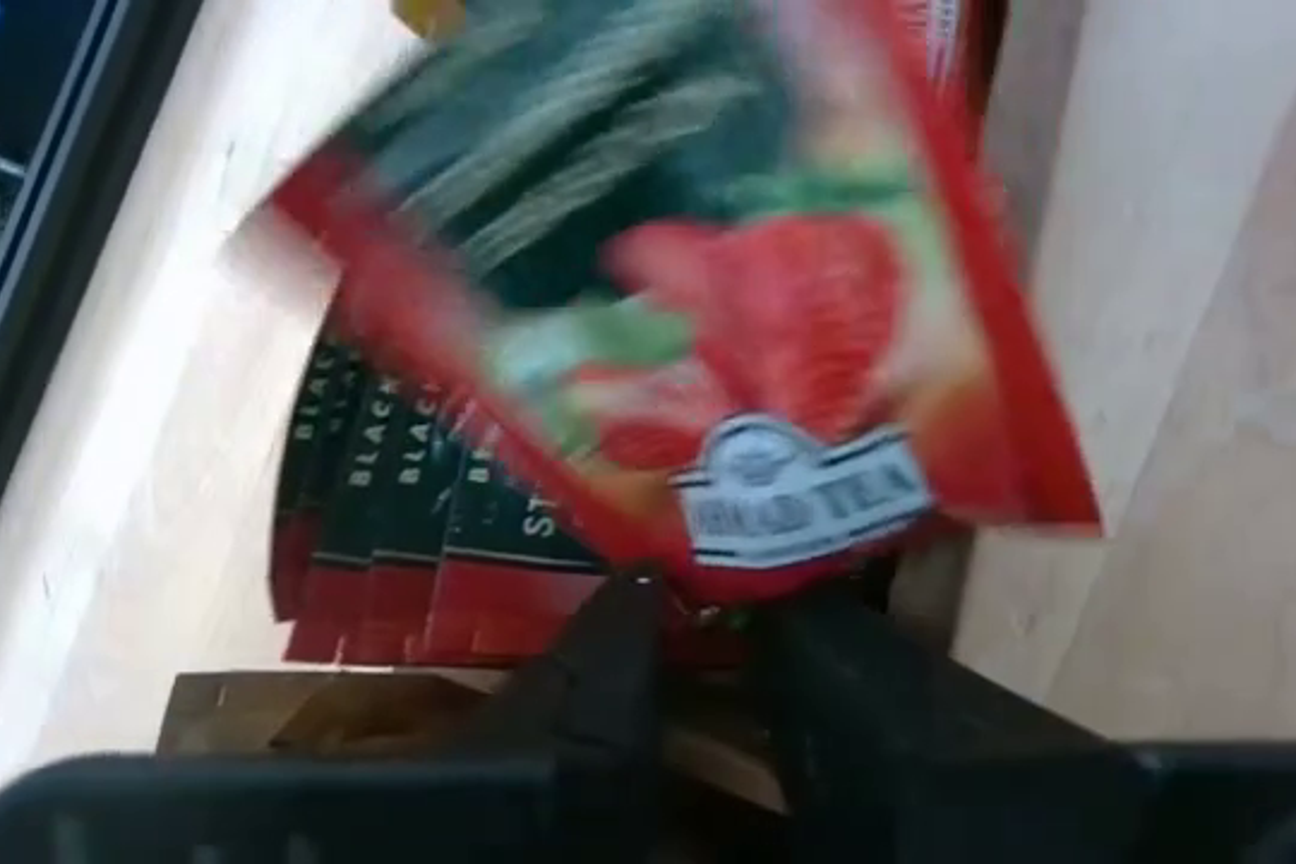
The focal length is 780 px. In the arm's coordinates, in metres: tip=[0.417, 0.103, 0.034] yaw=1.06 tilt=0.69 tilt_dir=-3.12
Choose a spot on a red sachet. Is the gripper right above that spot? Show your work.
Red sachet: pixel (718, 286)
Spot straight below the gripper: (697, 574)
Offset right in the image ≈ 0.013 m
Offset up in the image ≈ 0.027 m
Image right, in the arm's axes = (cos(yaw), sin(yaw)) = (cos(1.06), sin(1.06)) = (0.489, 0.872)
Image up, in the arm's axes = (-sin(yaw), cos(yaw)) = (-0.872, 0.489)
Move = offset right × image right + offset up × image up = 0.013 × (0.489, 0.872) + 0.027 × (-0.872, 0.489) = (-0.017, 0.025) m
Target = tip + move = (0.417, 0.103) + (-0.017, 0.025) = (0.400, 0.128) m
Distance to move = √((-0.017)² + 0.025²) = 0.030 m
Lined up (within 0.02 m)? 0.030 ≥ 0.02, so no
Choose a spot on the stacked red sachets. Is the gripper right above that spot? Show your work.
Stacked red sachets: pixel (370, 519)
Spot straight below the gripper: (697, 574)
Offset right in the image ≈ -0.042 m
Offset up in the image ≈ 0.007 m
Image right, in the arm's axes = (cos(yaw), sin(yaw)) = (cos(1.06), sin(1.06)) = (0.489, 0.872)
Image up, in the arm's axes = (-sin(yaw), cos(yaw)) = (-0.872, 0.489)
Move = offset right × image right + offset up × image up = -0.042 × (0.489, 0.872) + 0.007 × (-0.872, 0.489) = (-0.027, -0.033) m
Target = tip + move = (0.417, 0.103) + (-0.027, -0.033) = (0.390, 0.070) m
Distance to move = √((-0.027)² + (-0.033)²) = 0.043 m
Lined up (within 0.02 m)? 0.043 ≥ 0.02, so no
